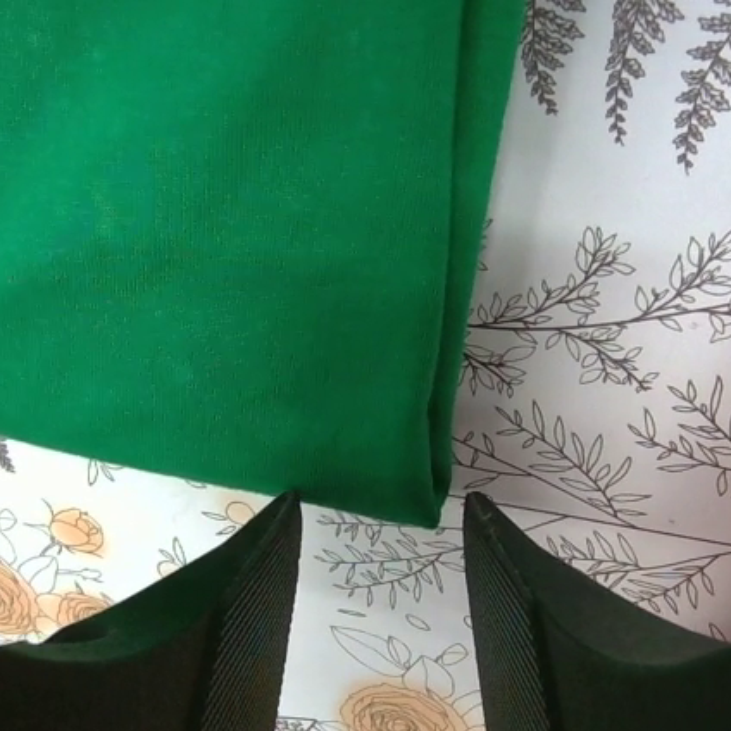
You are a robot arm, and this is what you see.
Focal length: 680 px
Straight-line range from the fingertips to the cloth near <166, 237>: 7 cm.
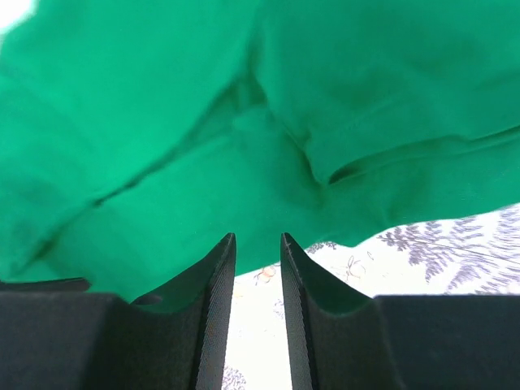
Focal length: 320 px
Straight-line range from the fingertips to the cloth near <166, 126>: 10 cm.
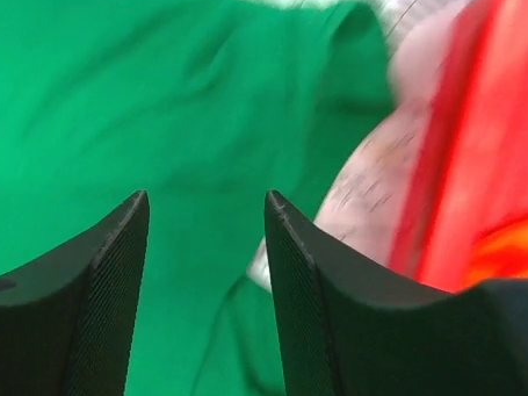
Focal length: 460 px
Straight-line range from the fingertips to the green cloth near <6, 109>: 12 cm.
